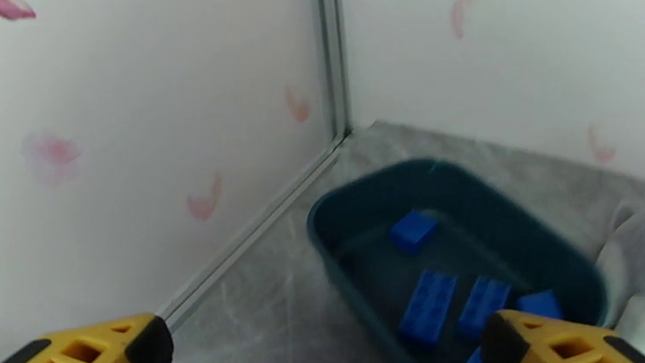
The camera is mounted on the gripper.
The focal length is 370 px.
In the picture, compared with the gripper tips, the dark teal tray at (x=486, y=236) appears higher.
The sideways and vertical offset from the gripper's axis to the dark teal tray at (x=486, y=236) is 148 mm right and 126 mm down.
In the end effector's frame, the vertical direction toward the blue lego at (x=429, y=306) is down.
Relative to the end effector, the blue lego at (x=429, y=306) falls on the right.
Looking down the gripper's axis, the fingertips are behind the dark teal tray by 187 mm.
